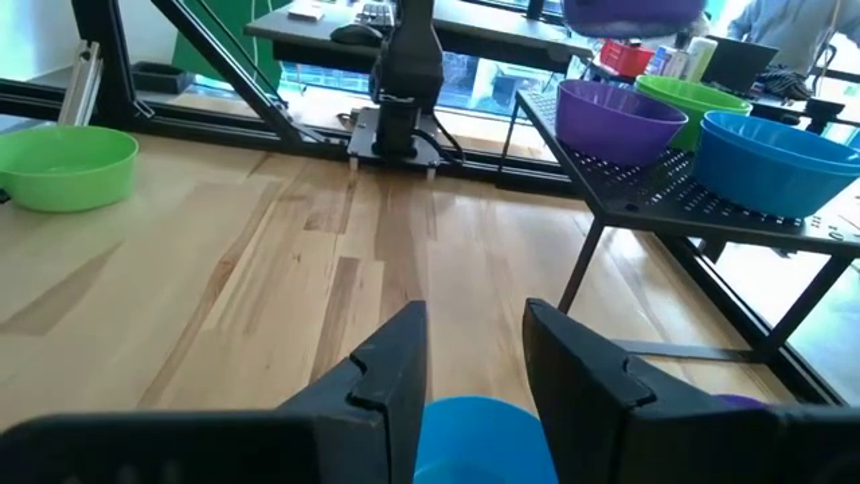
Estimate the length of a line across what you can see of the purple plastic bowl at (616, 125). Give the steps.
Actual size: about 9.9 cm
Edge pixels: (558, 105), (669, 142)
Size in pixels = sqrt((669 - 558)^2 + (142 - 105)^2) = 117 px
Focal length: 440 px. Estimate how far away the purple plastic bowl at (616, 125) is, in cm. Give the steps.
Distance = focal length * actual size / size in pixels = 440 * 9.9 / 117 = 37.2 cm
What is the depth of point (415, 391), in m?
0.083
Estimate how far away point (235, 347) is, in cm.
31.8
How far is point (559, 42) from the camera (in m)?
1.013
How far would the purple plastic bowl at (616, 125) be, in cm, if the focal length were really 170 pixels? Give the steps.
Distance = focal length * actual size / size in pixels = 170 * 9.9 / 117 = 14.4 cm
